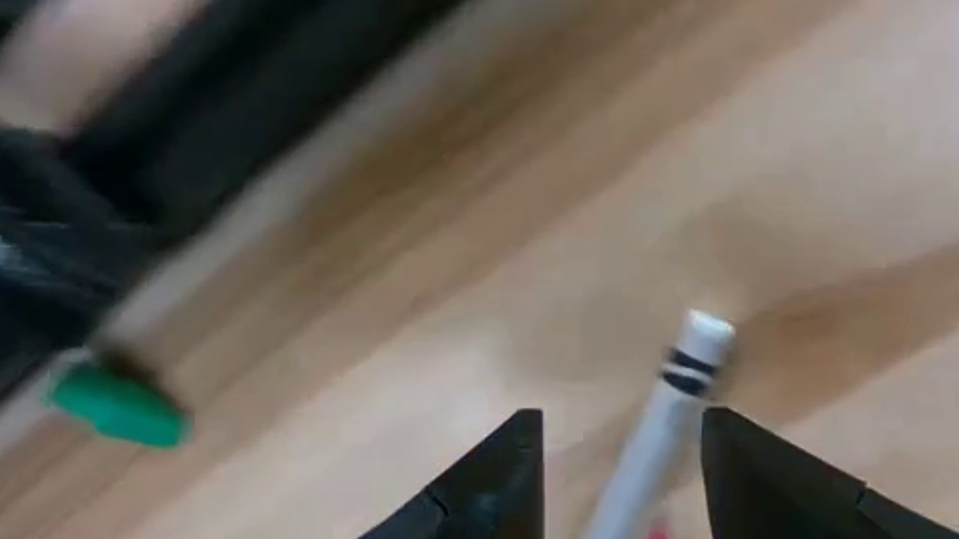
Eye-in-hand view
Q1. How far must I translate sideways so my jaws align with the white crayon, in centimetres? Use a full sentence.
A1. To line the gripper up with the white crayon, it needs to move 0.9 centimeters to the right.

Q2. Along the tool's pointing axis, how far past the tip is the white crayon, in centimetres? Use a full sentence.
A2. The axial distance from the jaws to the white crayon is 1.3 centimeters.

